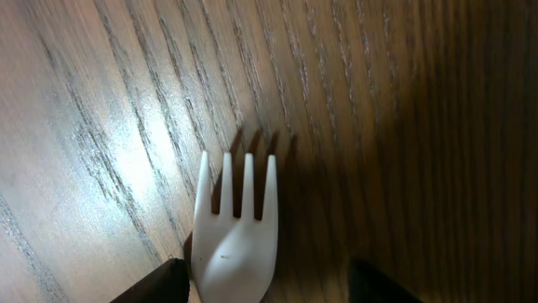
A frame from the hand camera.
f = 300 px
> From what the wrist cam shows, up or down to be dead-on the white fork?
up
